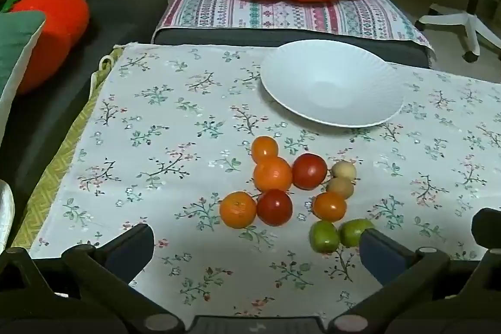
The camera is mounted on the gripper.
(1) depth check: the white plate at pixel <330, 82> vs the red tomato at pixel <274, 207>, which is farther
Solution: The white plate
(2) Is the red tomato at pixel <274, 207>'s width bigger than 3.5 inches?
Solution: No
